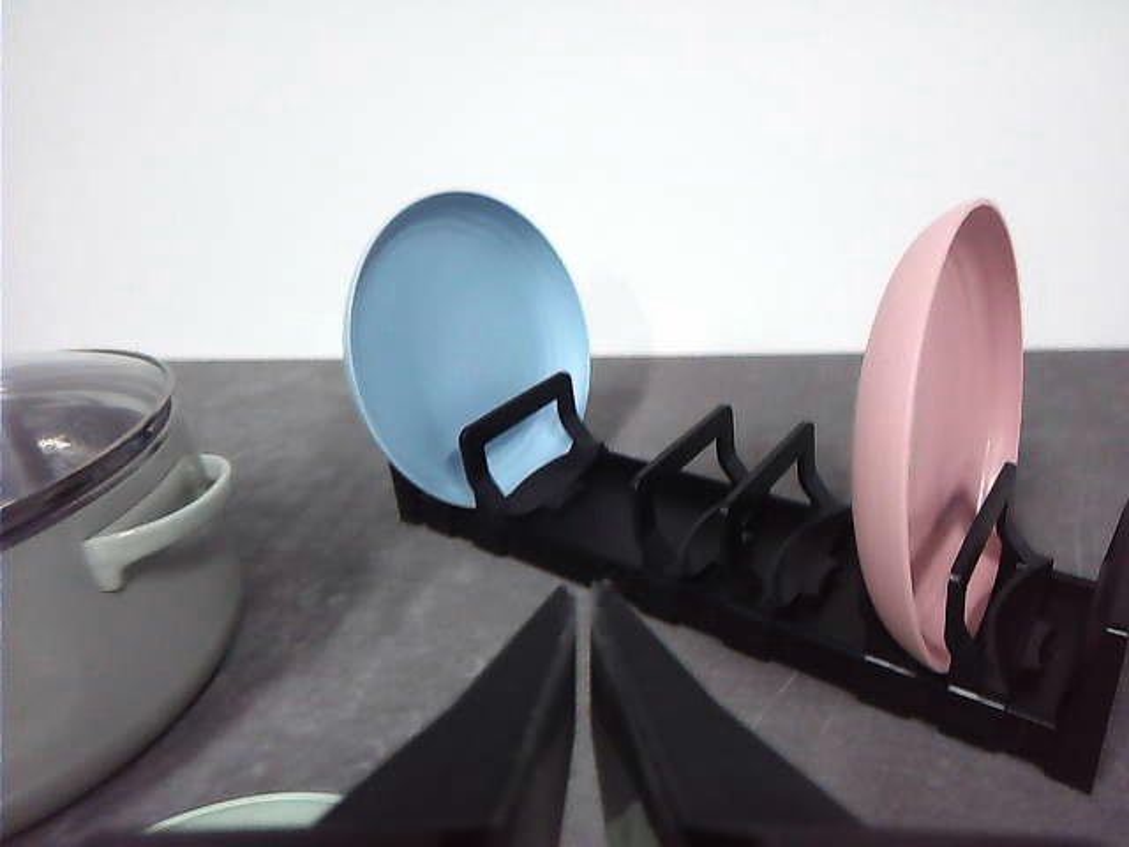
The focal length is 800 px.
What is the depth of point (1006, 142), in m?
0.63
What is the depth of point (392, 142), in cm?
73.6
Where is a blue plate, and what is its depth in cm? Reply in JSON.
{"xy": [464, 316], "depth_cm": 53.3}
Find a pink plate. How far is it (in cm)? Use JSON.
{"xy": [939, 406], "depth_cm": 38.7}
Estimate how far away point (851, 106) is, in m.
0.64
